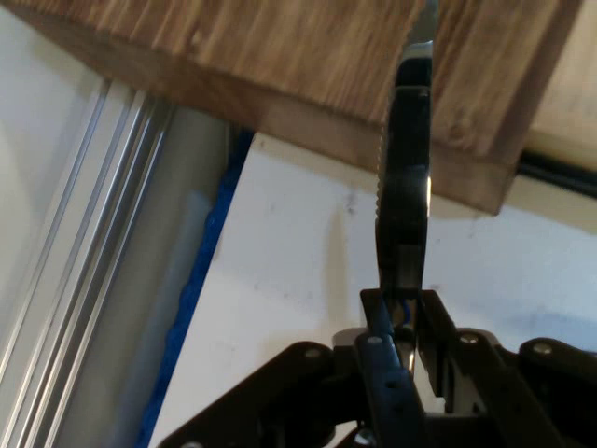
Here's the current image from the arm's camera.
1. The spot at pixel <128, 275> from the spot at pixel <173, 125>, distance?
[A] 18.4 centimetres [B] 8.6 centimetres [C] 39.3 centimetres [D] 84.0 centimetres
A
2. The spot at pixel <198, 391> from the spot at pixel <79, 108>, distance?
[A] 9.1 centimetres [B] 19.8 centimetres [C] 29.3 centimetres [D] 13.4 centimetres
C
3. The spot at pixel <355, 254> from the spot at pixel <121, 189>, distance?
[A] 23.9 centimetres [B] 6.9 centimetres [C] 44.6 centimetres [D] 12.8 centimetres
A
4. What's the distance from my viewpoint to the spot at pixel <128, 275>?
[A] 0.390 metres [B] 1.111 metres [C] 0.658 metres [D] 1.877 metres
C
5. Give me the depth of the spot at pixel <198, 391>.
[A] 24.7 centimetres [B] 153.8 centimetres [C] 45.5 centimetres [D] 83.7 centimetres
C
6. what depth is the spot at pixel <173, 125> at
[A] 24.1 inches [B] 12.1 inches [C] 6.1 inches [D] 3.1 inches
A
